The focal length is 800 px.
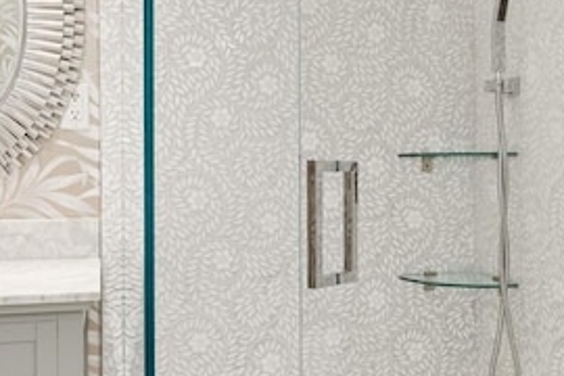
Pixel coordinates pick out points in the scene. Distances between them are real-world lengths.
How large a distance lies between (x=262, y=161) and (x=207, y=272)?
0.62 ft

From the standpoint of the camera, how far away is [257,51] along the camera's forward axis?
108cm

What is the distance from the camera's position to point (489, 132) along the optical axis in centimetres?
88

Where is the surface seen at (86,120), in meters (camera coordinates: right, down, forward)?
(-0.52, -0.18, 2.12)

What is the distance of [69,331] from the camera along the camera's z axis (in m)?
1.66

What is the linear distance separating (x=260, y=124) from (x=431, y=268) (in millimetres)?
307

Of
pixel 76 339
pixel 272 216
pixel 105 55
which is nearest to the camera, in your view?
pixel 272 216

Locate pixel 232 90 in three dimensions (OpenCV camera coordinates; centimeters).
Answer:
(-7, -13, 110)

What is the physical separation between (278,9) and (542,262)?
0.46 metres

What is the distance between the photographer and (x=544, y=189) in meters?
0.84

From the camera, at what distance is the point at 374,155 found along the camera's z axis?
969 mm

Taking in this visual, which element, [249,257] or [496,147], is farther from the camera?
[249,257]

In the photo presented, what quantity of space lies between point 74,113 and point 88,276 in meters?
0.50

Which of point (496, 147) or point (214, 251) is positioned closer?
point (496, 147)

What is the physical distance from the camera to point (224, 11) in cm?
109

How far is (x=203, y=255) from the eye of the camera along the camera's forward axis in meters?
1.14

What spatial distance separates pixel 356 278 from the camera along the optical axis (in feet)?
3.27

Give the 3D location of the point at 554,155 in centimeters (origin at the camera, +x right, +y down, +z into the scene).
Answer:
(28, -3, 84)

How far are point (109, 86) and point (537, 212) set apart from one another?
1456mm

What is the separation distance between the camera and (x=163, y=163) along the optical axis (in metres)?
1.12

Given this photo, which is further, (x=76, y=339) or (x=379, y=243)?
(x=76, y=339)

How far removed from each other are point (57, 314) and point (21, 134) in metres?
0.61

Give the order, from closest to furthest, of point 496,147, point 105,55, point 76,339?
point 496,147 → point 76,339 → point 105,55
